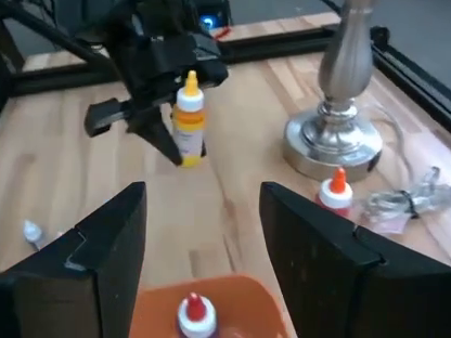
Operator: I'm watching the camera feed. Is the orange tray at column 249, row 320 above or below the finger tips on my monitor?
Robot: below
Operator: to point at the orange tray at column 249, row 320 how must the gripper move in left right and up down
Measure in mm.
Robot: 54 right and 205 down
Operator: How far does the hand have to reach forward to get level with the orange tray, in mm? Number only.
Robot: 143
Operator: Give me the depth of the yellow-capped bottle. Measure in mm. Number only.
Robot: 366
